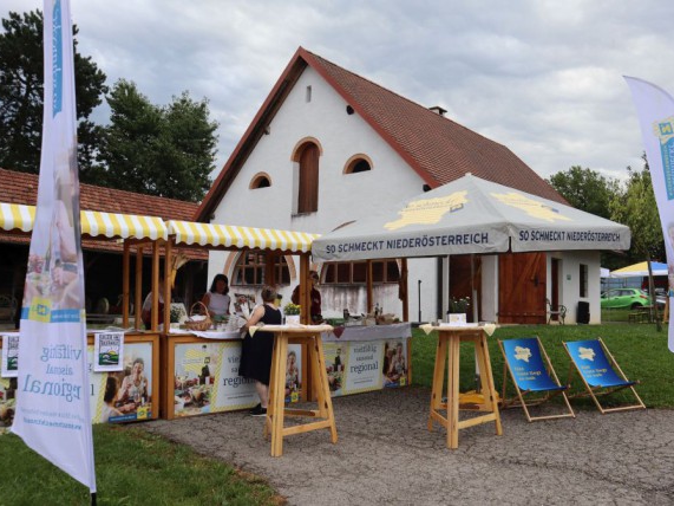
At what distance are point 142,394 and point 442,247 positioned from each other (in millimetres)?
3469

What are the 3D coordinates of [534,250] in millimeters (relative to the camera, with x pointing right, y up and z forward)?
(1910, 29, 6559)

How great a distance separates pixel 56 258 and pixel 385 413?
478cm

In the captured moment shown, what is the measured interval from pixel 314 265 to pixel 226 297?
9008mm

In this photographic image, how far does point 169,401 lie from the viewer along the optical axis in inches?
280

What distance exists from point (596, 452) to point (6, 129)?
34.7 metres

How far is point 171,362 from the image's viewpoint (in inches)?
282

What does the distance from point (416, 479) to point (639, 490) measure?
1533 millimetres

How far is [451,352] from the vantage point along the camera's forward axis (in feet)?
20.3

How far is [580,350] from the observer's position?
7.92 metres

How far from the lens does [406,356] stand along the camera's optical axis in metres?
9.57

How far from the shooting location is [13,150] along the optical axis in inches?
1317

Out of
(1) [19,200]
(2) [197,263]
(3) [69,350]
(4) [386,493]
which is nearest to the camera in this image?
(3) [69,350]

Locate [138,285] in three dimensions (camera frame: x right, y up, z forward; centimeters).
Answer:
(-237, -39, 798)

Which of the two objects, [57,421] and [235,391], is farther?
[235,391]

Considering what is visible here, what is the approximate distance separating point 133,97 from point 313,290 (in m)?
31.4

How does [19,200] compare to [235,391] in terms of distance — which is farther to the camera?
[19,200]

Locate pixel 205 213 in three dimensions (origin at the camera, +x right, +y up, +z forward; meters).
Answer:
(-4.16, 1.25, 21.20)

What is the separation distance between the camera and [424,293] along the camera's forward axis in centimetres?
1613

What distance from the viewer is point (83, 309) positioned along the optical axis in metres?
3.58

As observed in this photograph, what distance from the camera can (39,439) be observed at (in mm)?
3696

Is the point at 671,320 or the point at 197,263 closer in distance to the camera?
the point at 671,320

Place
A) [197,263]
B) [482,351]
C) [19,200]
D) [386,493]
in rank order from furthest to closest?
[197,263]
[19,200]
[482,351]
[386,493]
